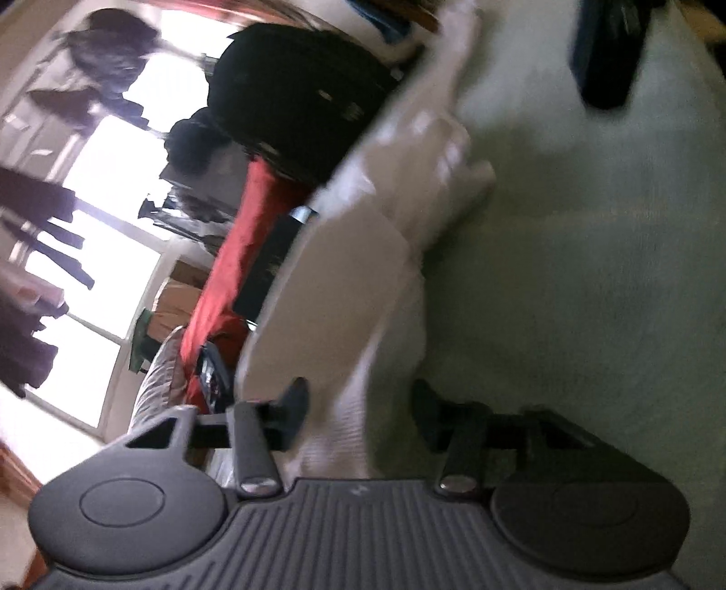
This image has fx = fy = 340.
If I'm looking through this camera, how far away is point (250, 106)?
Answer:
62 centimeters.
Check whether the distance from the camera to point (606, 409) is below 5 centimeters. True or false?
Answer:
False.
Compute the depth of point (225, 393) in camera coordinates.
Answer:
62 centimeters.
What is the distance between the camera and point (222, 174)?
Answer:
170 centimeters.
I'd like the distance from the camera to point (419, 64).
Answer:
53 centimeters.
